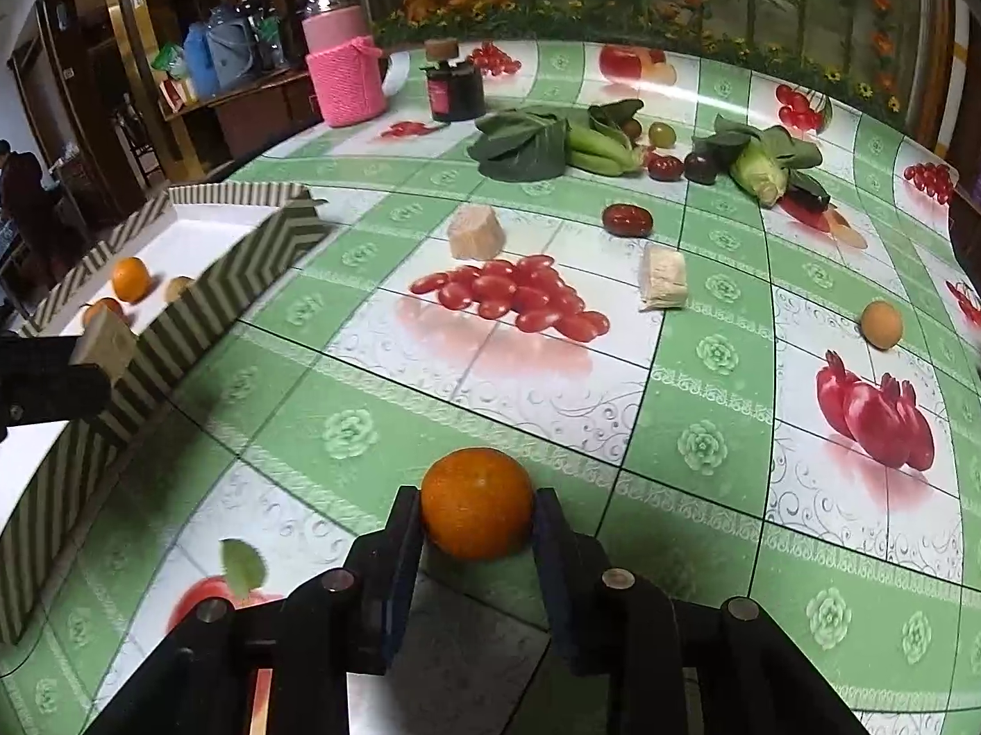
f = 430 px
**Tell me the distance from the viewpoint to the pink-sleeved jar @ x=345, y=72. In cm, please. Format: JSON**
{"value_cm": 35.4}

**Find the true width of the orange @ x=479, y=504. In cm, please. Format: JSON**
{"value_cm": 3.0}

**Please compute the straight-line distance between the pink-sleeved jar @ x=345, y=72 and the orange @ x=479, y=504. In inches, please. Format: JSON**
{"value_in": 18.5}

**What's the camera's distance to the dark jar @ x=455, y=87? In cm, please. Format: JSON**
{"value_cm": 34.1}

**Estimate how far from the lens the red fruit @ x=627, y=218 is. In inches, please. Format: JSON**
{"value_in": 8.2}

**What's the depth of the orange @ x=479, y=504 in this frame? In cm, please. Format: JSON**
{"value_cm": 11.0}

